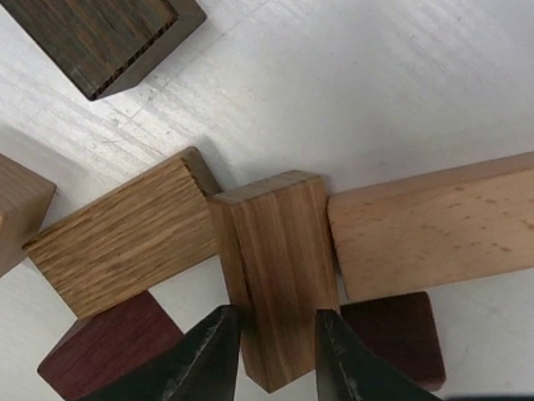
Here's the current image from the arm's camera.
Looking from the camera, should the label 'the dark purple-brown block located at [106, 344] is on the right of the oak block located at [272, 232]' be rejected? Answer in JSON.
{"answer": "yes"}

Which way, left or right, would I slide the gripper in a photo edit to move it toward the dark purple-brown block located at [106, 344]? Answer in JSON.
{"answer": "left"}

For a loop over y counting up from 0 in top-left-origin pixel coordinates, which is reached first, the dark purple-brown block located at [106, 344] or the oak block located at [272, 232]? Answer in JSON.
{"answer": "the oak block"}

